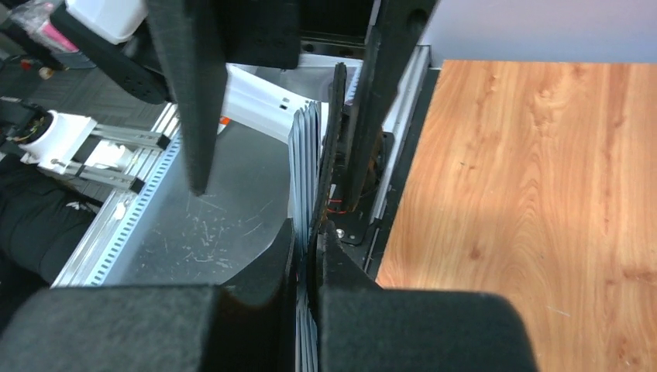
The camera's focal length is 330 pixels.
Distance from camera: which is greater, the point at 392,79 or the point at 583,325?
point at 583,325
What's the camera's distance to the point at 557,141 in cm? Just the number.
46.8
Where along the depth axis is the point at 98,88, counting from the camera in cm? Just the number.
266.8
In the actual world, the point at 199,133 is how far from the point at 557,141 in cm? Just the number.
50.7
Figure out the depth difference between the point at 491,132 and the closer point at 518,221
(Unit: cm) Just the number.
7.2
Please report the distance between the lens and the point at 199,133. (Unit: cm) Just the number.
13.5
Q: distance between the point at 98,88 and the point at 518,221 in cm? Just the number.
316.8
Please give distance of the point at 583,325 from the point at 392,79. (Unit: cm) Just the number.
40.1
